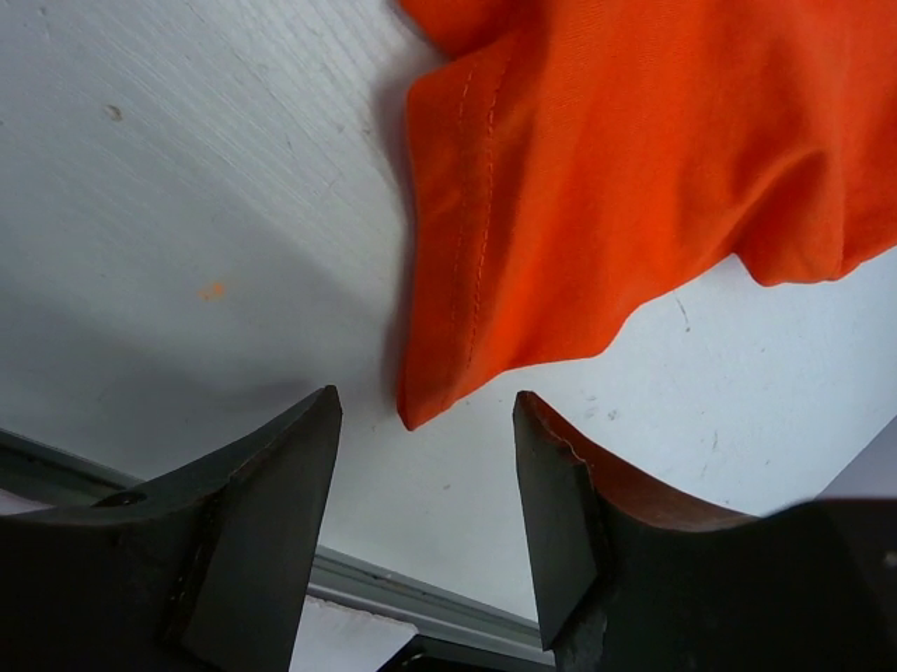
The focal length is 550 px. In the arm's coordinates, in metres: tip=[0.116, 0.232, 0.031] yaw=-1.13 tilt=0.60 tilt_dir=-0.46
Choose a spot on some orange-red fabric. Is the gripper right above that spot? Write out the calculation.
Orange-red fabric: pixel (608, 146)
Going straight down, the gripper lands at: (406, 381)
Gap right in the image ≈ 0.061 m
Gap up in the image ≈ 0.061 m
Image right, in the arm's axes = (cos(yaw), sin(yaw)) = (cos(-1.13), sin(-1.13)) = (0.427, -0.904)
Image up, in the arm's axes = (-sin(yaw), cos(yaw)) = (0.904, 0.427)
Move = gap right × image right + gap up × image up = 0.061 × (0.427, -0.904) + 0.061 × (0.904, 0.427) = (0.081, -0.029) m
Goal = tip + move = (0.116, 0.232) + (0.081, -0.029) = (0.197, 0.203) m
Distance to move = √(0.081² + (-0.029)²) = 0.086 m
Lined up (within 0.02 m)? 0.086 ≥ 0.02, so no
